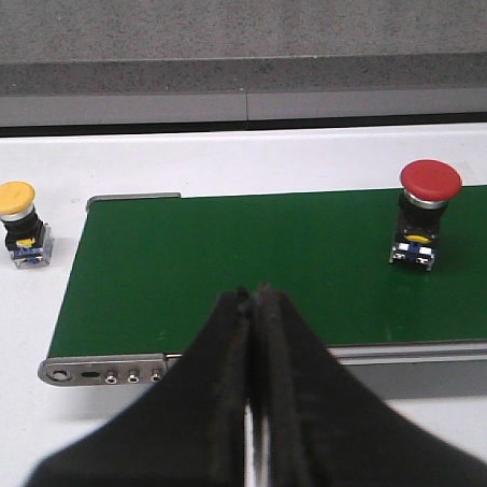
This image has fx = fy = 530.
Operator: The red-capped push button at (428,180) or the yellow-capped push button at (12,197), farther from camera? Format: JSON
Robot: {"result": "yellow-capped push button"}
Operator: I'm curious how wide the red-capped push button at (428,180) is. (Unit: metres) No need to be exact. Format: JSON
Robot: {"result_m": 0.04}
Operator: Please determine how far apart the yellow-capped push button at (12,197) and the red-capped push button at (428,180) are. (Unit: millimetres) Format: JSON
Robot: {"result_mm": 332}
